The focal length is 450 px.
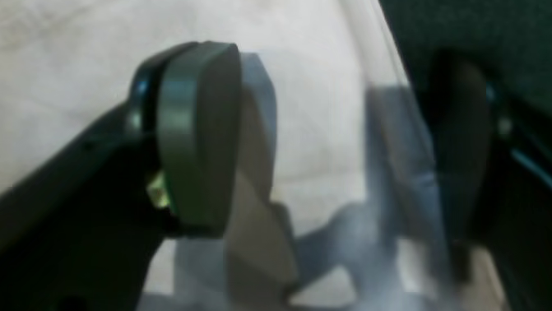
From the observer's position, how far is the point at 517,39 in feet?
0.347

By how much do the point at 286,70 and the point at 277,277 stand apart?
0.177 feet

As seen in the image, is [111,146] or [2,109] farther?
[2,109]

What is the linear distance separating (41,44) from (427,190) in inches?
4.33

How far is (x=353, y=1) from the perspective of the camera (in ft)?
0.346

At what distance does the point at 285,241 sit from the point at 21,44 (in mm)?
90

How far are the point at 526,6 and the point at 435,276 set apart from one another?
0.233 ft

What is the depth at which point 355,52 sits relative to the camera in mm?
107

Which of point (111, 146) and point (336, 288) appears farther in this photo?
point (336, 288)

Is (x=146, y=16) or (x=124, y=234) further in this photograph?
(x=146, y=16)

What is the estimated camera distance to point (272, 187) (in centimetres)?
11.7

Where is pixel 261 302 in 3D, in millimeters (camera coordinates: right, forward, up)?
(-3, 125, -39)

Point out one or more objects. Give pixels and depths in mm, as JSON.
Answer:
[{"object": "T-shirt", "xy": [7, 24], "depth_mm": 129}]

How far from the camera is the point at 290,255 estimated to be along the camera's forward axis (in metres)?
0.119

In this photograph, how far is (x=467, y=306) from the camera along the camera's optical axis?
4.30 inches

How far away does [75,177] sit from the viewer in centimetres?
7.2

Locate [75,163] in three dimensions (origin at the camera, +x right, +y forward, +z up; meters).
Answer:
(-0.031, 0.075, -0.001)

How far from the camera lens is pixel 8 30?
13.0 centimetres
